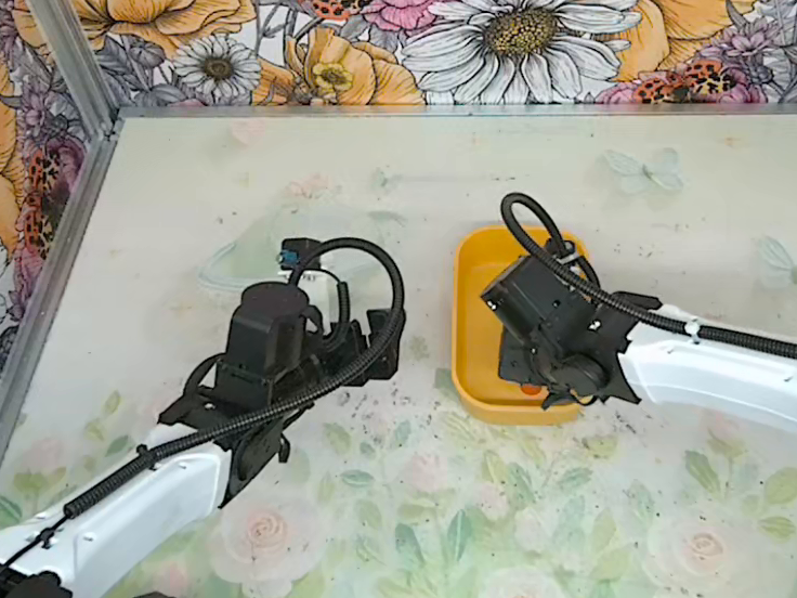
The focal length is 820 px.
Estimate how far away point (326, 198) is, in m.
1.141
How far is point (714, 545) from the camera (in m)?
0.843
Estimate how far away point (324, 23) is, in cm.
115.8
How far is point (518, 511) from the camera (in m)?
0.865
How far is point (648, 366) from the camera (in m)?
0.617
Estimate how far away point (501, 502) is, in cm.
87.0
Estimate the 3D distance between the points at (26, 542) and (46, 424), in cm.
52.1
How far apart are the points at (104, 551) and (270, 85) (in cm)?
85.4
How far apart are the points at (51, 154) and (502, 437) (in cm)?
72.7
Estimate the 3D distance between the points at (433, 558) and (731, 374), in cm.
42.5
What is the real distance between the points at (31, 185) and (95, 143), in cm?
18.8
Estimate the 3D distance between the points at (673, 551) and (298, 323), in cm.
46.3
